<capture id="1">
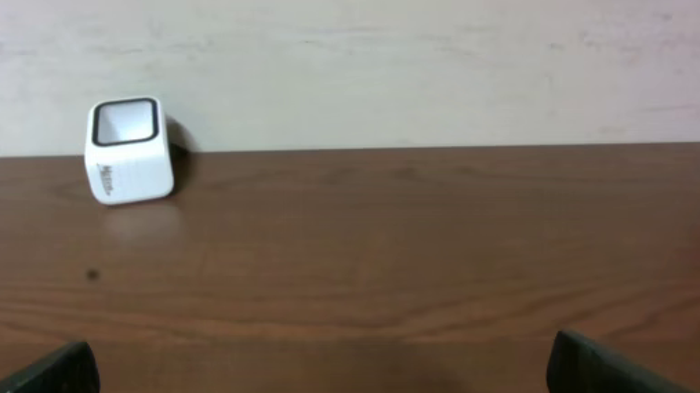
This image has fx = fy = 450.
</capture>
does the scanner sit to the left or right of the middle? left
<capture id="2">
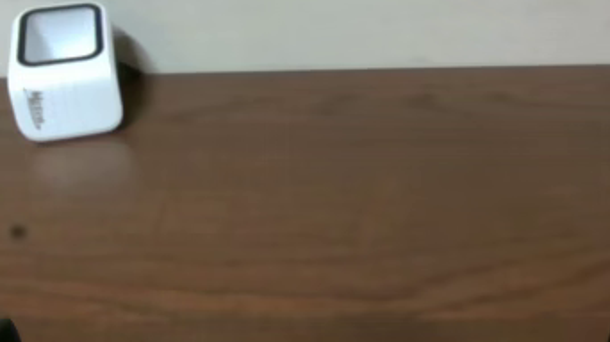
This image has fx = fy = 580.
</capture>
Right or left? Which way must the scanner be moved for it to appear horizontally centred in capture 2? right
